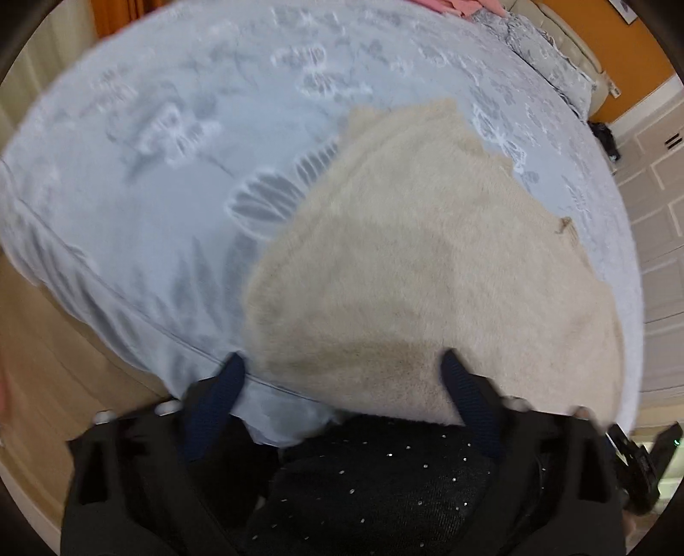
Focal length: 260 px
What distance separates the spot at (184, 90) from the camera? No need to be exact.
That's 0.17 metres.

depth of the spot at (360, 78) relative to the spot at (244, 158), how much more
No need to be exact.
About 0.06 metres further away.

Quick one: depth of the spot at (385, 102)? No need to be exact.
It's roughly 0.23 metres from the lens.

Depth of the spot at (339, 245) from the viewer? No need to be exact.
Its depth is about 0.16 metres.

What's the depth of the spot at (547, 149) in this frame? No need to be exact.
It's about 0.35 metres away.

I want to know how far the spot at (193, 370) is from the camera. No need to be exact.
Looks like 0.15 metres.

